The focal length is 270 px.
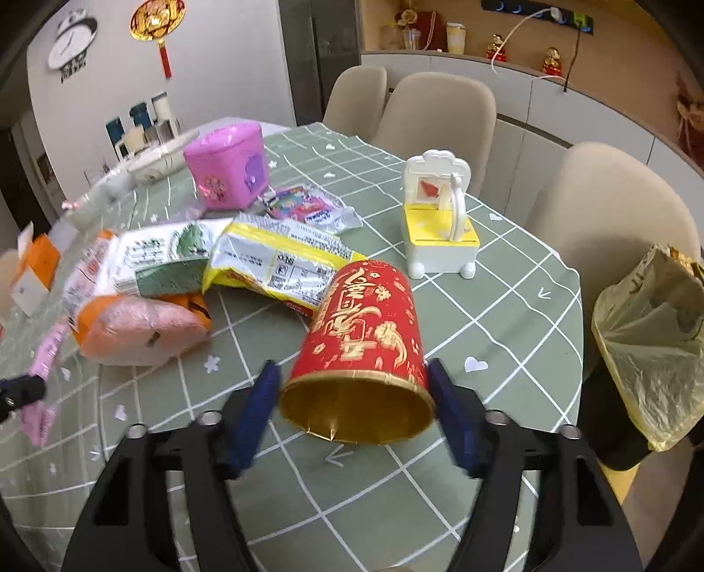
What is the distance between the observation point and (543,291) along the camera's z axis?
0.190m

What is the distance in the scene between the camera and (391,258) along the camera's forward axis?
0.224 metres

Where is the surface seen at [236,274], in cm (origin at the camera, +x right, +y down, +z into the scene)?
(-7.4, -1.4, 16.2)

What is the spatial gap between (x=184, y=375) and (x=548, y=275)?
0.311 meters

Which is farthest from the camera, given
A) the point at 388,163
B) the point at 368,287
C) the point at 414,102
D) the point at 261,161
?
the point at 414,102

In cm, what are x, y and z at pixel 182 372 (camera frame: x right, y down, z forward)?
(-12.4, 5.6, 16.5)

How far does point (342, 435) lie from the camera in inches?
4.99

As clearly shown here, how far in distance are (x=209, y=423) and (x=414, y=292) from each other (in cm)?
16.4

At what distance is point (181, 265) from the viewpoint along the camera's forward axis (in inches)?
6.57

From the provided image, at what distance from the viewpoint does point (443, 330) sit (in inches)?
6.94

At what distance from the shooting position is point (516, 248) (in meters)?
0.225

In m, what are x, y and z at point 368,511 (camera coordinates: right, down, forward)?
(0.008, 0.112, 0.108)

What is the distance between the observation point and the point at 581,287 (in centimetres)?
28.9

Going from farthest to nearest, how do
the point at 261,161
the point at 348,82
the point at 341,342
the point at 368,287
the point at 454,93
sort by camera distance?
1. the point at 348,82
2. the point at 454,93
3. the point at 261,161
4. the point at 368,287
5. the point at 341,342

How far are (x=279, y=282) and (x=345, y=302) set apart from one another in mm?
69

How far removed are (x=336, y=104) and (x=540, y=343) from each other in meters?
1.323

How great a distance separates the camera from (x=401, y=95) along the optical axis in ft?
2.369

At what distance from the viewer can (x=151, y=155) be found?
442mm

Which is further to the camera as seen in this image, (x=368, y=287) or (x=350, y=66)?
(x=350, y=66)

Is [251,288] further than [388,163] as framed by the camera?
No

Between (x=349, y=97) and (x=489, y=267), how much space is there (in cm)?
117.9

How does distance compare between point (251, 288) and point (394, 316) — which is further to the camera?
point (251, 288)

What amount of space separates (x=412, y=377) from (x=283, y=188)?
0.985ft
